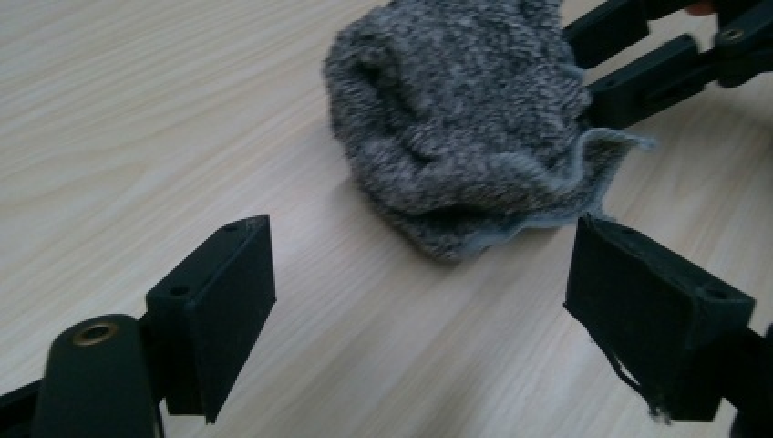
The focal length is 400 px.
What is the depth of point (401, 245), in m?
0.154
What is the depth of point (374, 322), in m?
0.136
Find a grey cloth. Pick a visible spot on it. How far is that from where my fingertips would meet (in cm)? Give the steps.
Where the fingertips would meet: pixel (420, 245), depth ≈ 11.4 cm
Grey cloth: pixel (482, 163), depth ≈ 12.9 cm
Forward = object depth - fingertip depth = 12.9 - 11.4 = 1.5 cm
Right of the fingertips ≈ 2.1 cm
Down from the fingertips ≈ -2.6 cm
Straight-line distance = √(forward² + right² + down²) = √(1.5² + 2.1² + (-2.6)²) = 3.7 cm
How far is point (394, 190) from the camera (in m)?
0.140
